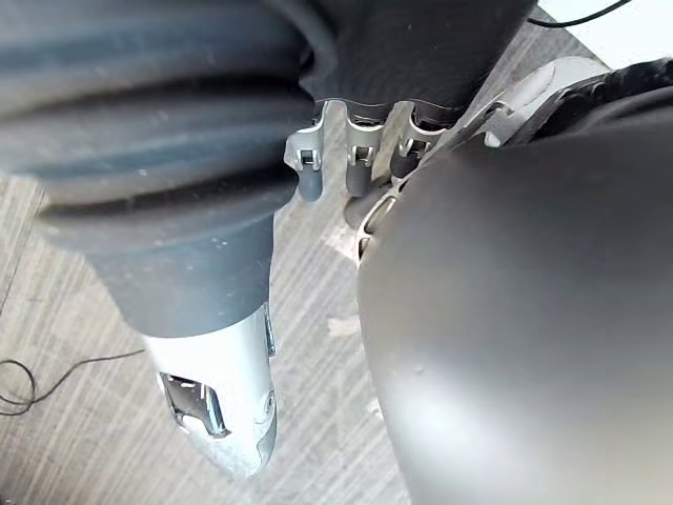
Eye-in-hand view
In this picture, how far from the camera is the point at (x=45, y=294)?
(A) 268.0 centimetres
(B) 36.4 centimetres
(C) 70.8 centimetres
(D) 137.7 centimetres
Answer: (C) 70.8 centimetres
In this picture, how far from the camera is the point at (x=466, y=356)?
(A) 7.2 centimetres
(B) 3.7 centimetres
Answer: (A) 7.2 centimetres
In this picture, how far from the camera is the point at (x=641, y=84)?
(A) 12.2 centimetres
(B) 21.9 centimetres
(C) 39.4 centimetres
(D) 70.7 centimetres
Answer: (A) 12.2 centimetres
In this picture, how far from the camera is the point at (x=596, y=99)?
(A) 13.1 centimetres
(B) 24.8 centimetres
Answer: (A) 13.1 centimetres
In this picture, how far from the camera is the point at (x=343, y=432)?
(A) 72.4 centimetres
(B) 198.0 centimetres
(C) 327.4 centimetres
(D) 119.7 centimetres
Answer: (A) 72.4 centimetres
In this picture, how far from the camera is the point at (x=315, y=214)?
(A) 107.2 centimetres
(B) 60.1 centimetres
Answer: (B) 60.1 centimetres
